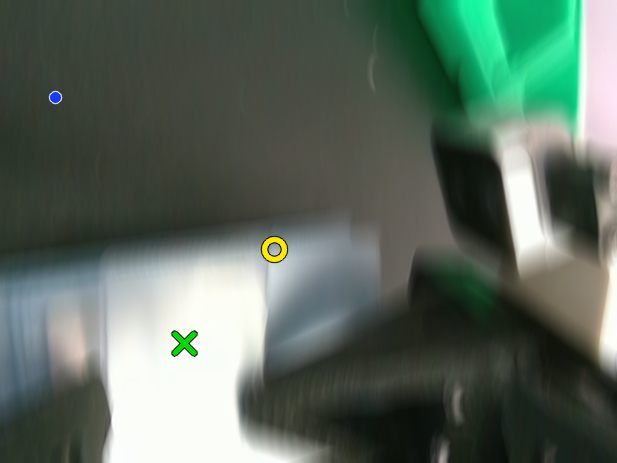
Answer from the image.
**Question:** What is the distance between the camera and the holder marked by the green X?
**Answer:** 0.115 m

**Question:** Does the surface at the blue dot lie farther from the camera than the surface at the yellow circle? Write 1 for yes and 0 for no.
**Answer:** 0

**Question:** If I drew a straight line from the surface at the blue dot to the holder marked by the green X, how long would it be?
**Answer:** 0.066 m

